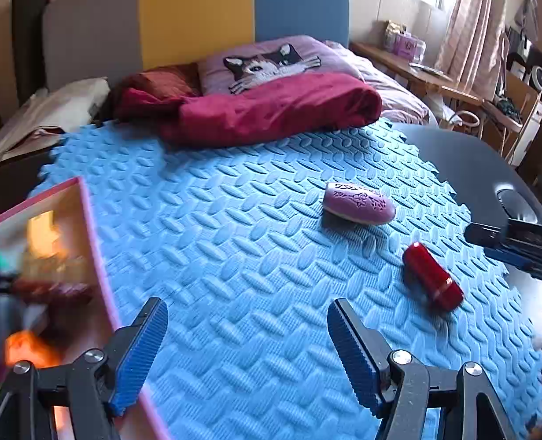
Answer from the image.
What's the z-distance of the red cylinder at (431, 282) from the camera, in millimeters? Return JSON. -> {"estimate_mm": 197}
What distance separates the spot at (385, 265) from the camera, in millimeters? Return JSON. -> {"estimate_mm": 226}
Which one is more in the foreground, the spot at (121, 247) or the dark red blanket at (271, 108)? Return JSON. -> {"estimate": "spot at (121, 247)"}
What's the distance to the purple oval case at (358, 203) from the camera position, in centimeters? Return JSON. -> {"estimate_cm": 23.6}
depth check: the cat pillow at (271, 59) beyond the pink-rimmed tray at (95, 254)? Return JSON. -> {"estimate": true}
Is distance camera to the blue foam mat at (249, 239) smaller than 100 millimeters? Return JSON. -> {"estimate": false}
